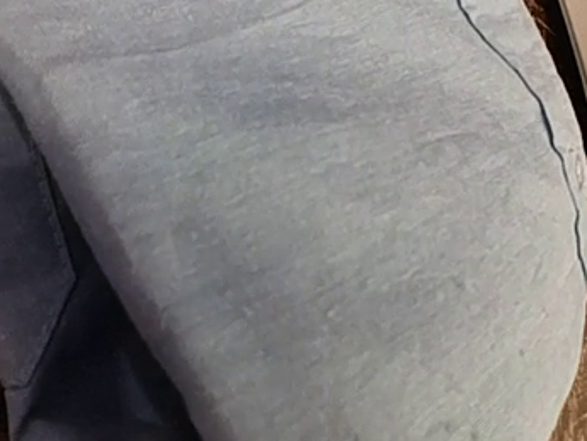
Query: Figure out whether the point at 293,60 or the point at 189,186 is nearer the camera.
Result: The point at 189,186
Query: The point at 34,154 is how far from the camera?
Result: 10.0 centimeters
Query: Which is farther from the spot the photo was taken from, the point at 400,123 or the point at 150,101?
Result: The point at 400,123
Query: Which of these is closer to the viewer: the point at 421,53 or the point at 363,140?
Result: The point at 363,140
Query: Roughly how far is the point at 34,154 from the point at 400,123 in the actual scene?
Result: 7.0 centimeters
